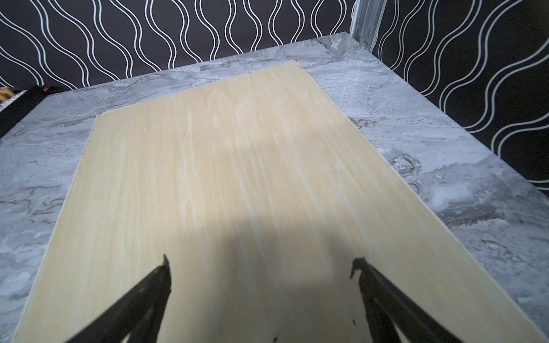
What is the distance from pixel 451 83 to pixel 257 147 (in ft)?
0.853

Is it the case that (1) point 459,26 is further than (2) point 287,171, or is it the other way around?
(1) point 459,26

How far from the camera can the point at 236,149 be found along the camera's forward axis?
206 mm

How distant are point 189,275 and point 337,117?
208mm

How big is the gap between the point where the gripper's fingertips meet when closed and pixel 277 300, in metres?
0.043

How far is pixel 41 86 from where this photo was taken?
14.02 inches

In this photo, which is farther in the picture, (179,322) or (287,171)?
(287,171)

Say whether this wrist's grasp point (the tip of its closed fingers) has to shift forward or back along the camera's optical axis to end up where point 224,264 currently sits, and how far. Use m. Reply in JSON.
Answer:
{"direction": "forward", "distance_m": 0.045}

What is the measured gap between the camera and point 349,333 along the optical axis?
0.368ft

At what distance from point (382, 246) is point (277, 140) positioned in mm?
129

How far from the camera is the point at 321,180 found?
17.5 cm

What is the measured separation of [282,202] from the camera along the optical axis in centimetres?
16.5

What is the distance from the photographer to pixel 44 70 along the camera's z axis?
34.6cm

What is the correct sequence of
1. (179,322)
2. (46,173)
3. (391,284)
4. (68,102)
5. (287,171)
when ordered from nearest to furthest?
1. (391,284)
2. (179,322)
3. (287,171)
4. (46,173)
5. (68,102)

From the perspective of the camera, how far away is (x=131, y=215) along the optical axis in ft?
0.564

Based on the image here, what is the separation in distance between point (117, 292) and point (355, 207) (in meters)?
0.188

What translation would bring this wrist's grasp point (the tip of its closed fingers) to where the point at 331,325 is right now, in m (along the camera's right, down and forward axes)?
(0.039, 0.037, 0.020)

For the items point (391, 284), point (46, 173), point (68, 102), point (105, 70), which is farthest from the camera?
point (105, 70)

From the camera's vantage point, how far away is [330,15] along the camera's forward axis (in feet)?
1.231

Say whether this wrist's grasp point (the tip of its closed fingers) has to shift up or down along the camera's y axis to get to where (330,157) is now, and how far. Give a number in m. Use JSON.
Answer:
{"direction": "up", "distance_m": 0.060}

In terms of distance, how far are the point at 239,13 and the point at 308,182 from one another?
33.7 centimetres

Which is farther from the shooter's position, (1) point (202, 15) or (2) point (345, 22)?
(2) point (345, 22)

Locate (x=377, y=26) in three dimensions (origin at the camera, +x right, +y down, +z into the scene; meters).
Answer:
(0.212, -0.249, 0.364)

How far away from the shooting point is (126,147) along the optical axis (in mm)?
227

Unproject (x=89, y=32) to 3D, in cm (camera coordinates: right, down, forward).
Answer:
(-29.9, -21.4, 32.5)

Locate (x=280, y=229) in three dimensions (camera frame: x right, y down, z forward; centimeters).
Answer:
(1.2, 4.6, 15.2)

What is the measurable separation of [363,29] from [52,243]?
534 millimetres
